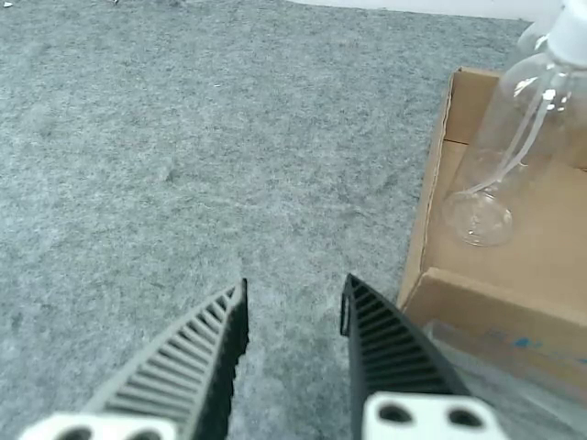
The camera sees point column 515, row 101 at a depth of 8.9 in.
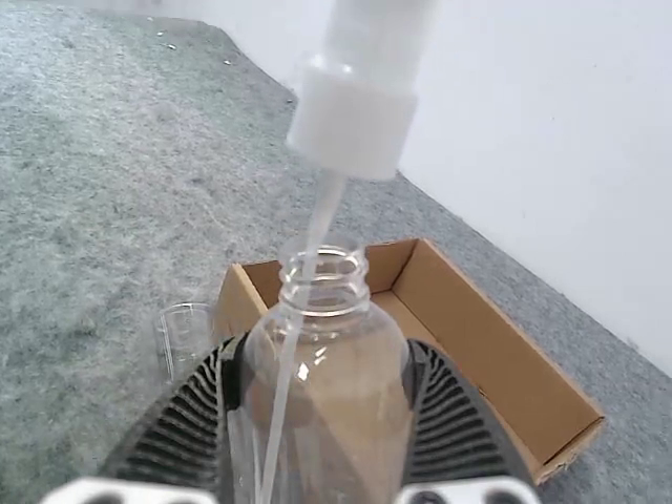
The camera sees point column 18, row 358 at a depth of 8.4 in.
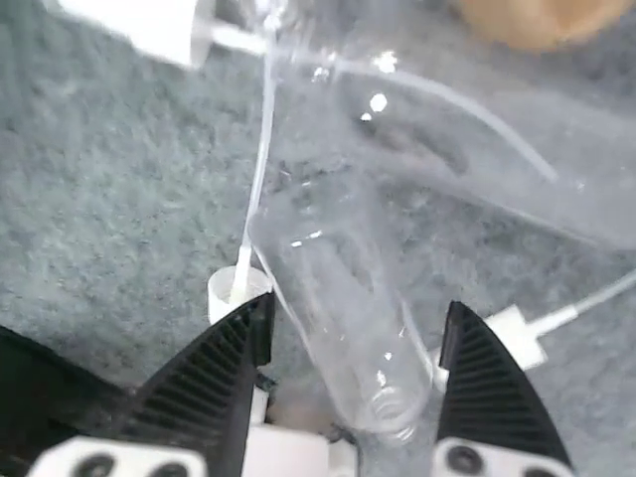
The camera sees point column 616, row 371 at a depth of 7.7 in.
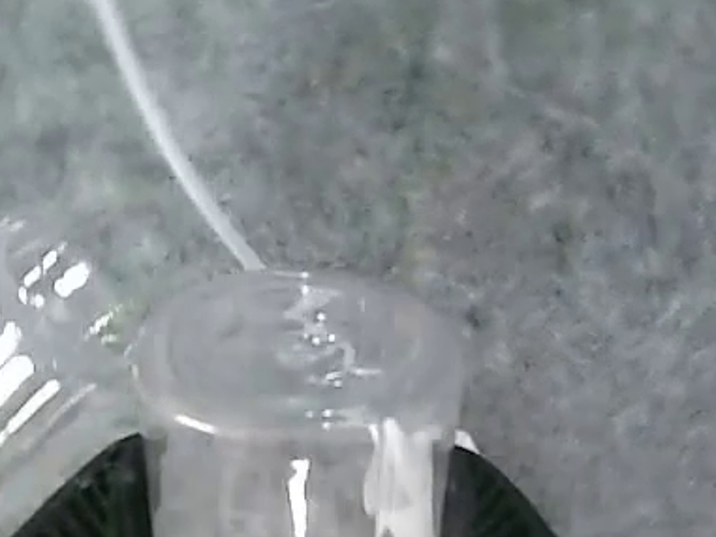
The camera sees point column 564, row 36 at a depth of 6.5 in.
